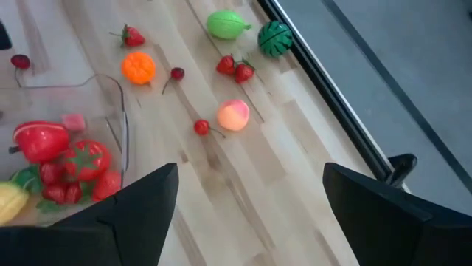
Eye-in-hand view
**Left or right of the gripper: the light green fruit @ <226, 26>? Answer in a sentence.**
In the photo, the light green fruit @ <226, 26> is found to the left of the gripper.

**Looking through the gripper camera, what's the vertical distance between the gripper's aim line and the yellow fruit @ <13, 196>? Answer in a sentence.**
The TCP, moving up or down in the tool frame to center on the yellow fruit @ <13, 196>, needs to go 12.3 centimetres down.

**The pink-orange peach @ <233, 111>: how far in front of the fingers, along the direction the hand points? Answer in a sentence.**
The along-axis distance from the fingertips to the pink-orange peach @ <233, 111> works out to 26.1 centimetres.

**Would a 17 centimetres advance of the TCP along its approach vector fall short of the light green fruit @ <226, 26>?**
Yep

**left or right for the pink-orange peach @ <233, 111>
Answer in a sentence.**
From the hand's current position, the pink-orange peach @ <233, 111> is to the left.

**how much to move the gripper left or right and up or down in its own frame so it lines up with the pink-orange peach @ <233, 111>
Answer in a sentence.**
The in-plane displacement from the gripper axis to the pink-orange peach @ <233, 111> amounts to 1.3 centimetres left and 4.5 centimetres down.

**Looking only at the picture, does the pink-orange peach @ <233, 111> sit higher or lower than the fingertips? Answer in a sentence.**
In the picture, the pink-orange peach @ <233, 111> appears higher than the fingertips.

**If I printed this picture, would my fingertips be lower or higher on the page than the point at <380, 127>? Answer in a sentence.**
The fingertips are lower in the picture.

